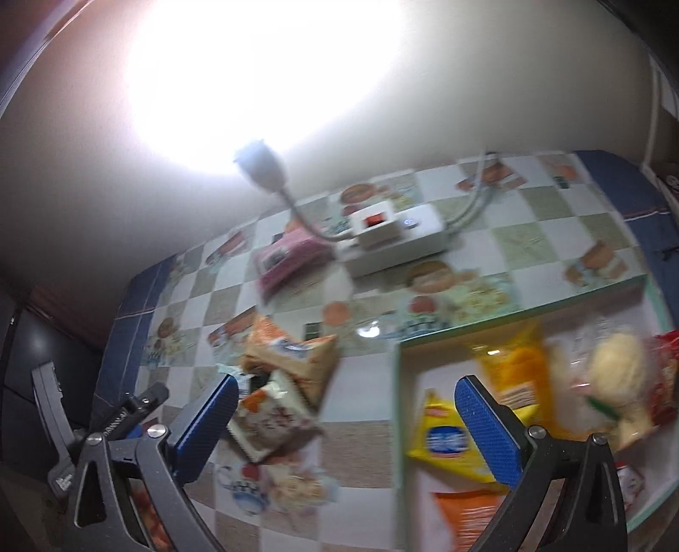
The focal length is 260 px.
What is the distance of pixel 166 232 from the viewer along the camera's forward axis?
0.456 m

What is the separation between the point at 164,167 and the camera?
32.8 cm

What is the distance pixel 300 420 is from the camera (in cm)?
20.5

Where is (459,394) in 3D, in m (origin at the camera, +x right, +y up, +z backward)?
(0.053, -0.044, -0.107)

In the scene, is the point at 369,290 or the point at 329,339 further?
the point at 369,290

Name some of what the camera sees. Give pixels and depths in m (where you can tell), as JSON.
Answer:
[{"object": "yellow pack", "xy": [446, 441], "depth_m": 0.149}, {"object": "bun", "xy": [615, 369]}, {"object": "box", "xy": [399, 407], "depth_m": 0.185}]

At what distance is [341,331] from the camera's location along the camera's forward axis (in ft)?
0.857

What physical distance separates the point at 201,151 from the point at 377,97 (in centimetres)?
27.5

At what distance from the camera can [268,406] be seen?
0.687 feet

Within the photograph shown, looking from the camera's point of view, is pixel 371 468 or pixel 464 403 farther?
pixel 371 468

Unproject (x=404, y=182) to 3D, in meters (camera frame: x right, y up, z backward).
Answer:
(0.083, 0.161, -0.330)

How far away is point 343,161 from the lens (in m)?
0.348

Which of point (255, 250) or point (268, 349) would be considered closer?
point (268, 349)

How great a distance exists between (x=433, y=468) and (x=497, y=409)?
0.129 m

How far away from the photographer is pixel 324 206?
36.8 centimetres

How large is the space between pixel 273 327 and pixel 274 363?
0.166 feet

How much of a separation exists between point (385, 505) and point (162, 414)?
331 mm

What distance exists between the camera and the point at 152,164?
0.317 m
